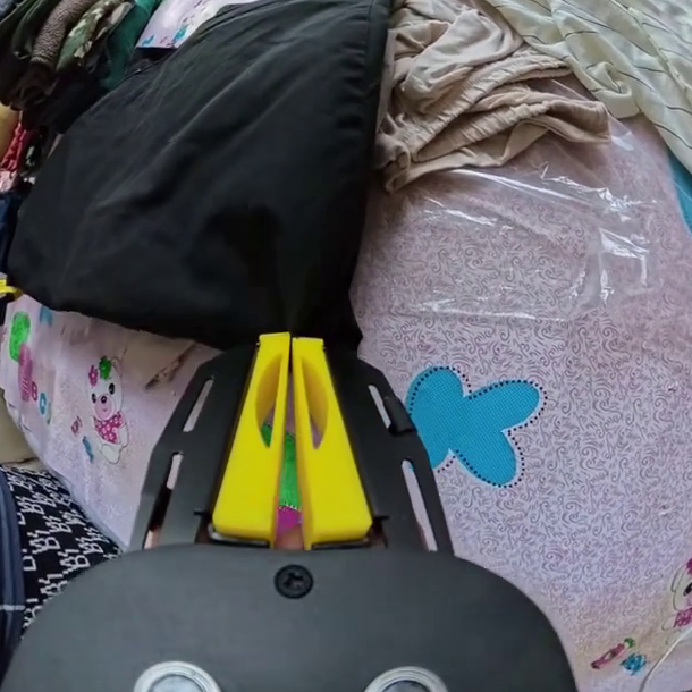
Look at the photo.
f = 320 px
Operator: Tell me if the point at (549, 321) is beyond 6 in from the camera. Reply YES or NO.
Robot: YES
Operator: Tell me if the point at (512, 413) is beyond 5 in from the camera. Reply YES or NO.
Robot: YES
Operator: Tell me if the point at (547, 213) is beyond 5 in from the camera. Reply YES or NO.
Robot: YES
Operator: Tell me if the point at (495, 197) is beyond 23 in from the camera. Reply YES or NO.
Robot: NO
Operator: Tell me if the point at (292, 125) is beyond 5.3 in from the camera. Reply YES or NO.
Robot: YES
Operator: Tell me if the point at (85, 359) is beyond 41 in from the camera. Reply YES or NO.
Robot: NO
Operator: Please tell me the depth of the point at (507, 507) as seen from the camera. Tell me briefly.
Robot: About 9.3 in.
Operator: Can you measure the point at (507, 507) to the point at (512, 413)? Tell me briefly.
Robot: Roughly 3.2 in.
